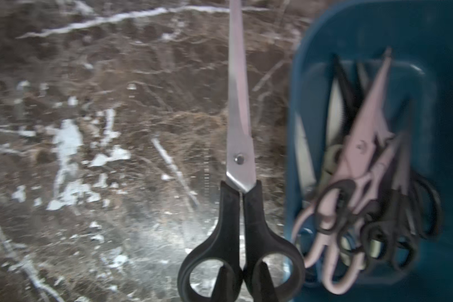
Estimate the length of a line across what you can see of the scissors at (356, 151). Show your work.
Actual span ≈ 18.9 cm
Opposite edges: (324, 259), (387, 49)
Span in the image = sqrt((387 - 324)^2 + (259 - 49)^2) = 219 px
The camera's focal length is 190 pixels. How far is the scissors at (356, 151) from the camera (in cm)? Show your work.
Depth = focal length * actual span / span in the image = 190 * 18.9 / 219 = 16.4 cm
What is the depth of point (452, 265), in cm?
17.1
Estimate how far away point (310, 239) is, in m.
0.19
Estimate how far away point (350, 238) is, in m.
0.17
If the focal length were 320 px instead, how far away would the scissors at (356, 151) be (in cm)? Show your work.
Depth = focal length * actual span / span in the image = 320 * 18.9 / 219 = 27.6 cm
